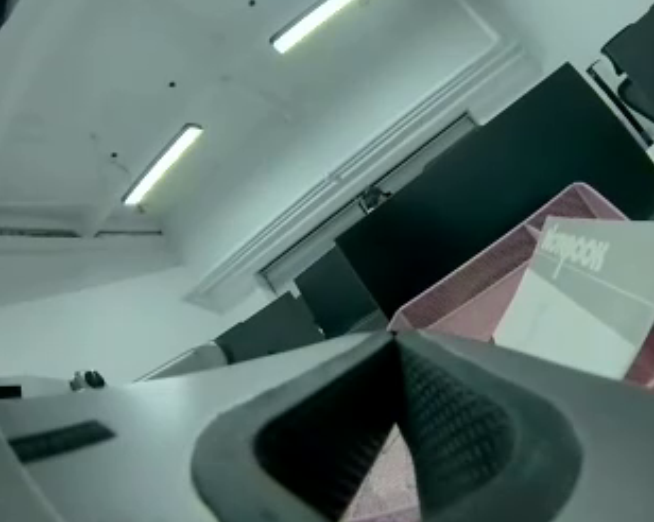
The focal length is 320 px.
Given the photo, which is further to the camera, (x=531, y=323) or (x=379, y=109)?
(x=379, y=109)

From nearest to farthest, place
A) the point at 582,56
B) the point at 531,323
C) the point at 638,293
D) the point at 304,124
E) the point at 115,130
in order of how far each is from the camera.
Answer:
the point at 638,293 → the point at 531,323 → the point at 582,56 → the point at 115,130 → the point at 304,124

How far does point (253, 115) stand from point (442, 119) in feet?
6.600

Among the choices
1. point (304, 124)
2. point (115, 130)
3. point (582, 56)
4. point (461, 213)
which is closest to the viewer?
point (461, 213)

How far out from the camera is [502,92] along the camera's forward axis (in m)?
2.583

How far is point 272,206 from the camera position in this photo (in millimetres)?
3578

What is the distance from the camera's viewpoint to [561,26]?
1.688 m

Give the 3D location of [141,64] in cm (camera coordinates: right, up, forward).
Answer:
(-155.6, 140.5, 214.8)

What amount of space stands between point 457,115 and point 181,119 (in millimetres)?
2813

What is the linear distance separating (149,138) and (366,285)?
3224mm

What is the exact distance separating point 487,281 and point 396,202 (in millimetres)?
203

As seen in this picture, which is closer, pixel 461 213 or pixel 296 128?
pixel 461 213

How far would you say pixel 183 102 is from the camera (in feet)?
8.961

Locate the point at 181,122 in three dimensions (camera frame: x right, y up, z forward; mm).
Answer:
(-1485, 1264, 2940)

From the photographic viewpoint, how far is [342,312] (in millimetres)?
1053

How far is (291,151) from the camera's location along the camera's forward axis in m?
3.331

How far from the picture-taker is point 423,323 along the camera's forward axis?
443mm

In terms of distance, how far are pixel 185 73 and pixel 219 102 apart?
1.554 ft

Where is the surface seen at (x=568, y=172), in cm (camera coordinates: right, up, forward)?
(37.3, 11.8, 39.9)

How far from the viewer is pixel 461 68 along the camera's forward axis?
2382 millimetres

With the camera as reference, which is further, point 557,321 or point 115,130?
point 115,130

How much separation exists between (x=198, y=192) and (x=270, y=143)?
1.147 meters

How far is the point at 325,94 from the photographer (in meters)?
3.031
